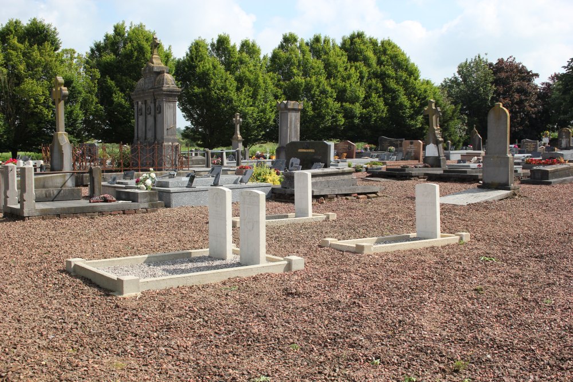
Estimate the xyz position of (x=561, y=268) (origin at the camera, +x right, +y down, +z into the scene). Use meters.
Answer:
(3.46, 0.97, 7.33)

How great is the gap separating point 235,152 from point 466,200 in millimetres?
18771

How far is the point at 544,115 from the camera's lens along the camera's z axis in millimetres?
62281

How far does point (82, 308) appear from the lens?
564 cm

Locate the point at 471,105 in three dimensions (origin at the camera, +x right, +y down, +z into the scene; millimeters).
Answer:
(19402, -8996, 61062)

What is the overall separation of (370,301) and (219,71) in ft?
139

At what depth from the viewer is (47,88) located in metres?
39.1

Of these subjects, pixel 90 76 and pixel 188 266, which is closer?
pixel 188 266

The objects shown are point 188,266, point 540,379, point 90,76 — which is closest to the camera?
point 540,379

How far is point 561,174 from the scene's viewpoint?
1922 centimetres

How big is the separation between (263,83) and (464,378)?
1849 inches

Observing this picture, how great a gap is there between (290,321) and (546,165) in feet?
57.5

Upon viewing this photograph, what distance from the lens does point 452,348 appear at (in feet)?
15.1

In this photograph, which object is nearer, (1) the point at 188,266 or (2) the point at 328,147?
(1) the point at 188,266

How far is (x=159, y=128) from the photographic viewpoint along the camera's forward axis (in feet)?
71.2

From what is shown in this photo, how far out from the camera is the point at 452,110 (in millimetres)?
54625

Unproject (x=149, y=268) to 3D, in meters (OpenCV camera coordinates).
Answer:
(-1.72, 0.97, 7.34)

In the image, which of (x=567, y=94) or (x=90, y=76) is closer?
(x=90, y=76)

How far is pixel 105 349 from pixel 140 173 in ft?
50.1

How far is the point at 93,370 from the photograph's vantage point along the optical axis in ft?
13.8

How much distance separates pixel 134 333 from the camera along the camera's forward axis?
16.3ft

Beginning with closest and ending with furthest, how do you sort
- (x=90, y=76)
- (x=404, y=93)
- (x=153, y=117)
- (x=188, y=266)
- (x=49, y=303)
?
(x=49, y=303) < (x=188, y=266) < (x=153, y=117) < (x=90, y=76) < (x=404, y=93)

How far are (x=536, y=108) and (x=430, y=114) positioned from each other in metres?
38.7
